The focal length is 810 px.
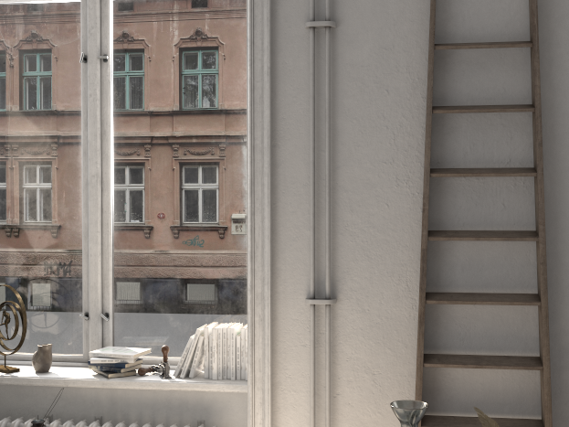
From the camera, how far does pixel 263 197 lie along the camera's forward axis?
3.46 m

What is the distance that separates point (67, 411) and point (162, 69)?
5.70 feet

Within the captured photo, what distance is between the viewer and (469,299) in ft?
10.6

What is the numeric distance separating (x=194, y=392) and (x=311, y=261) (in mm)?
941

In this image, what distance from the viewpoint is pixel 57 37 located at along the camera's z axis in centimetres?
417

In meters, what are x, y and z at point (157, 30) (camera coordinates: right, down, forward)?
(-0.64, -0.91, 4.08)

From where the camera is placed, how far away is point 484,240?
127 inches

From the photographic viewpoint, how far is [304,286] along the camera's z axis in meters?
3.45

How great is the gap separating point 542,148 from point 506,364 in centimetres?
87

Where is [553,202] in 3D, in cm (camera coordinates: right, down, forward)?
(109, -4, 327)

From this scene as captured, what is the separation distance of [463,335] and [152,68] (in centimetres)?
201

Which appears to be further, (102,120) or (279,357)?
(102,120)

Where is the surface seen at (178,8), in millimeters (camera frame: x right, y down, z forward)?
(-527, -1019, 4060)

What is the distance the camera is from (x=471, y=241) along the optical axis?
10.9ft

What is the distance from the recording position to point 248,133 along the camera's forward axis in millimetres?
3474

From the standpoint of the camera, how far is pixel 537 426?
3215 millimetres

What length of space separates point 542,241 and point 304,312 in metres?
1.02

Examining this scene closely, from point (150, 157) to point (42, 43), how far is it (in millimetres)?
821

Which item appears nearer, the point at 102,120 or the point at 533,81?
the point at 533,81

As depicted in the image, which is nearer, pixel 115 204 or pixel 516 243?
pixel 516 243

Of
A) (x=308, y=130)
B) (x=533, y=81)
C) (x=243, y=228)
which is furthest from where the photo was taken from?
(x=243, y=228)

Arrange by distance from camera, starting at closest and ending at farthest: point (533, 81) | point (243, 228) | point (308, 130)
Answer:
point (533, 81), point (308, 130), point (243, 228)

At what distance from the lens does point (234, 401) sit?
379cm
